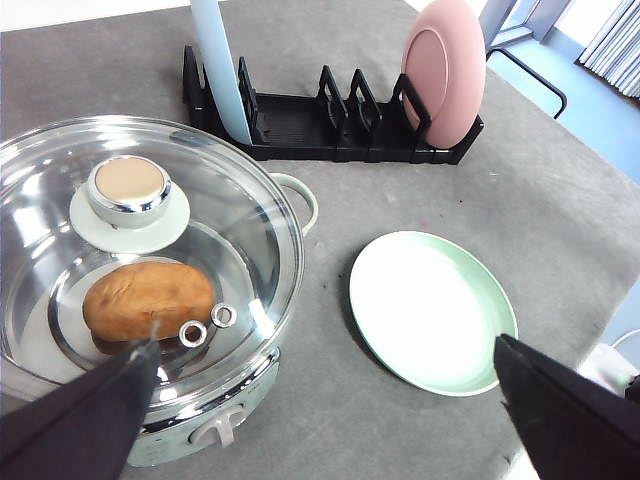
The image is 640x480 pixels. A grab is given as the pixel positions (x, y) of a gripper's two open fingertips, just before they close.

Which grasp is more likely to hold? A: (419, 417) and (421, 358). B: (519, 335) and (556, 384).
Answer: A

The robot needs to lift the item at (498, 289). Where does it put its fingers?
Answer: [[353, 348], [379, 332]]

